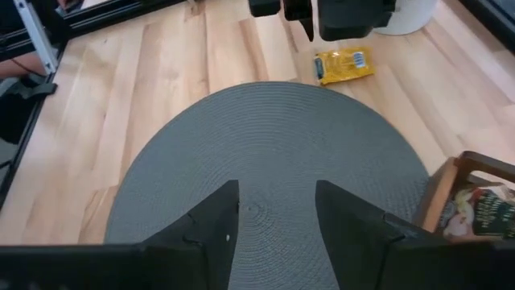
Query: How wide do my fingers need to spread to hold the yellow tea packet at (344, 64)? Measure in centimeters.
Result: 7.3 centimeters
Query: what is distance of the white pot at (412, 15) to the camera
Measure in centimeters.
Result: About 34.0 centimeters.
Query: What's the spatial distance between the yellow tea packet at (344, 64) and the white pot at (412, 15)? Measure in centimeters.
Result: It's about 10.6 centimeters.
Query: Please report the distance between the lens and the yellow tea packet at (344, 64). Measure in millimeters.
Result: Maybe 357 millimeters.
